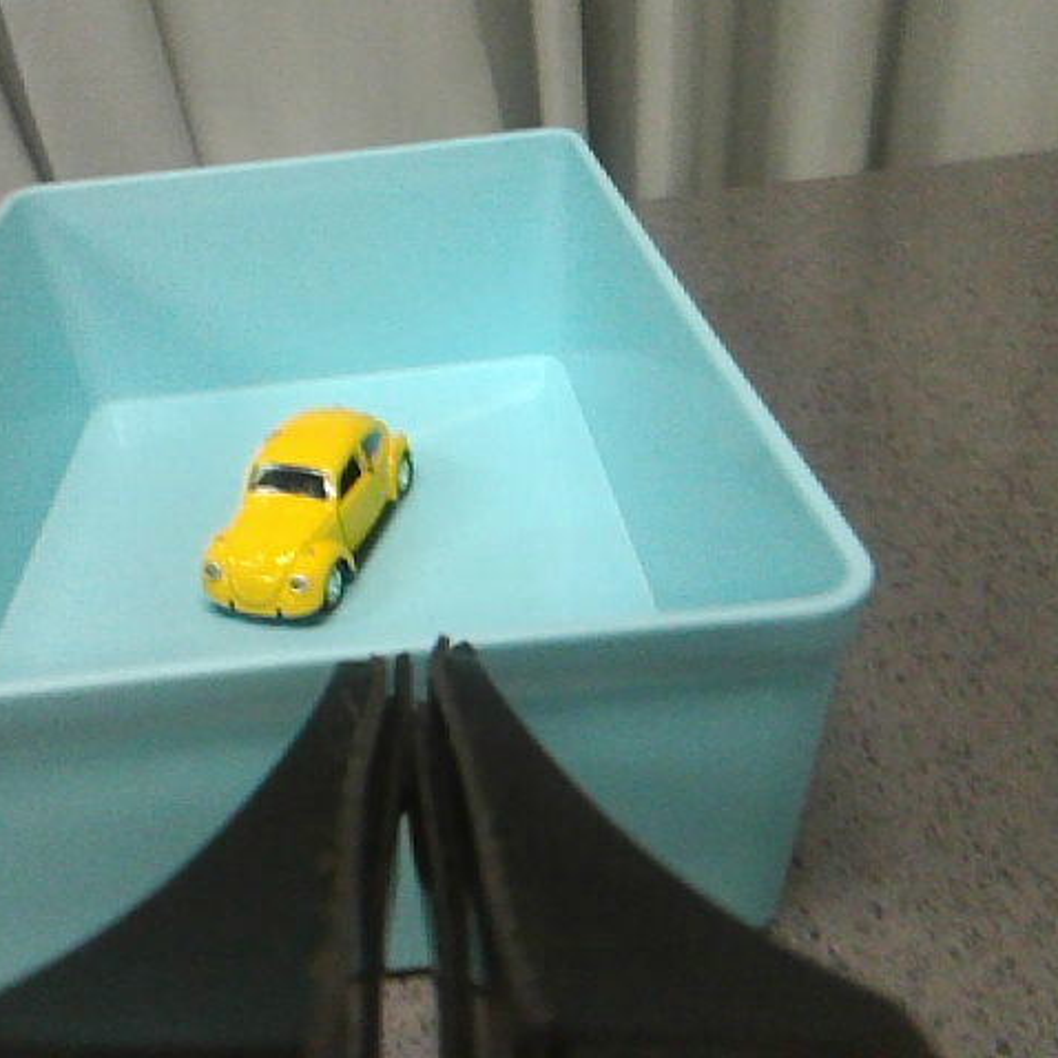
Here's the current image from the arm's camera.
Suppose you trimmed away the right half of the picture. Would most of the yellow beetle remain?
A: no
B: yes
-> B
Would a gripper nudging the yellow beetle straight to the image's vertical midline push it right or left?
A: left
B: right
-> B
